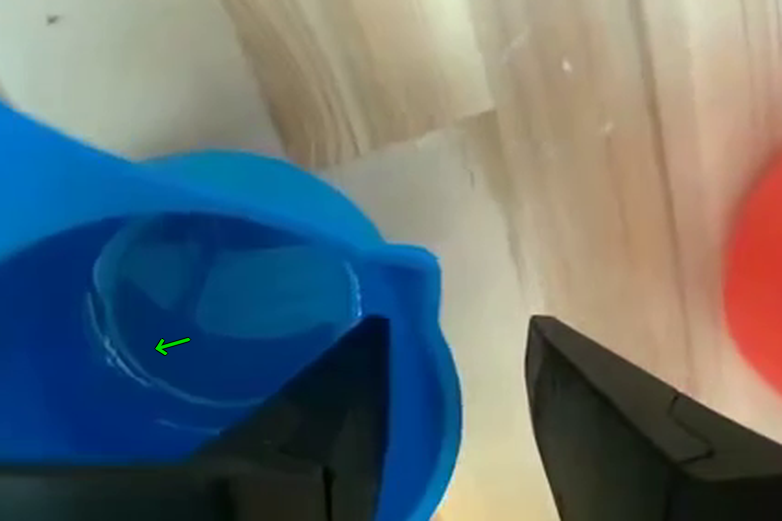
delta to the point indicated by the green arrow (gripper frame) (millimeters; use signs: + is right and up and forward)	-61, -7, 11
